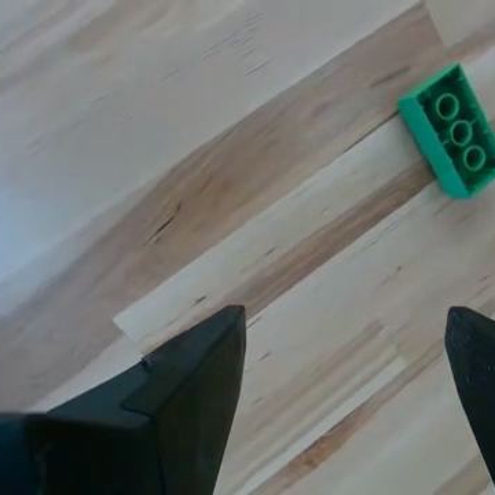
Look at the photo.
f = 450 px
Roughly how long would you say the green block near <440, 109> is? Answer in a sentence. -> At its longest, the green block near <440, 109> measures roughly 0.066 meters.
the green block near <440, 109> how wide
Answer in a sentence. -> In reality, the green block near <440, 109> is 0.037 meters wide.
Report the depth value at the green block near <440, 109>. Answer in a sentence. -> In this image, the depth of the green block near <440, 109> is roughly 0.239 meters.
